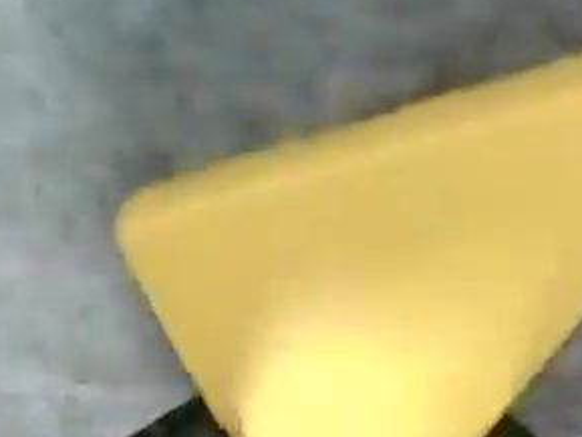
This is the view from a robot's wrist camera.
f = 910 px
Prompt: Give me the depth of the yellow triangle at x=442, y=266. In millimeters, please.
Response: ~95mm.

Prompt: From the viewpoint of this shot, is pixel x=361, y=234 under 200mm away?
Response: Yes.

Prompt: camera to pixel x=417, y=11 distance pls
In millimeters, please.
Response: ~89mm.

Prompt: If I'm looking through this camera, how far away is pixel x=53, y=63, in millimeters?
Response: ~95mm.

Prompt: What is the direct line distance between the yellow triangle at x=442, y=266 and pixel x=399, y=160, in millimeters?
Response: ~14mm.

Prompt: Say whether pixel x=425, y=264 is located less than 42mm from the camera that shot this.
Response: No.

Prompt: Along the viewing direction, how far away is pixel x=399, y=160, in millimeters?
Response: ~88mm.

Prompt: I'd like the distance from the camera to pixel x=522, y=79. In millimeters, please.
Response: ~85mm.

